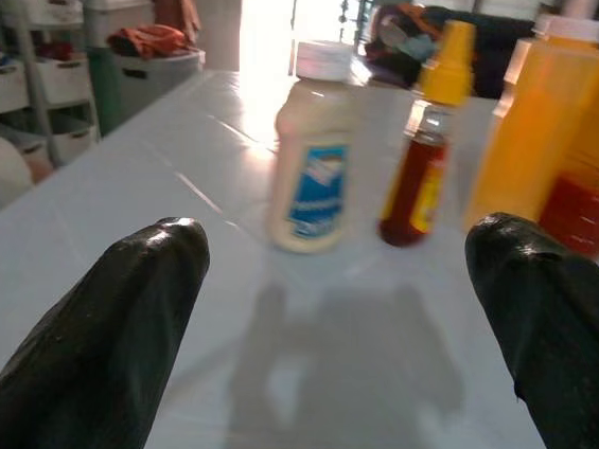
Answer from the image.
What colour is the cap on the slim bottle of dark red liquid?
The cap is yellow.
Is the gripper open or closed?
The gripper is open.
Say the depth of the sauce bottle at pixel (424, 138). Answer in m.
0.29
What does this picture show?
Two black gripper fingers reach over a shiny pale table where several bottles stand, with a cluttered room behind.
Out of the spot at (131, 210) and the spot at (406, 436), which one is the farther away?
spot at (131, 210)
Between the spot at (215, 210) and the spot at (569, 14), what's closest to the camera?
spot at (569, 14)
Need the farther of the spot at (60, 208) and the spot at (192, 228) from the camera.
spot at (60, 208)
